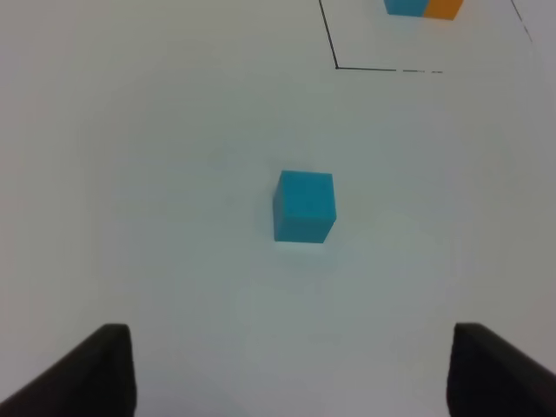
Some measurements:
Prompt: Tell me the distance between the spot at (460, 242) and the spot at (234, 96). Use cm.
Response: ~22.7 centimeters

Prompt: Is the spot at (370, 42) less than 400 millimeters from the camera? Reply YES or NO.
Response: NO

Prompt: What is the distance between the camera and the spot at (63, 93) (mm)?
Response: Roughly 430 millimeters.

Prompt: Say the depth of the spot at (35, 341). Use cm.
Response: I'd estimate 32.1 centimeters.

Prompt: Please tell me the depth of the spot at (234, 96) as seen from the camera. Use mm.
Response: 463 millimeters.

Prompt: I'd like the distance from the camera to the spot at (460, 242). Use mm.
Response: It's roughly 424 millimeters from the lens.

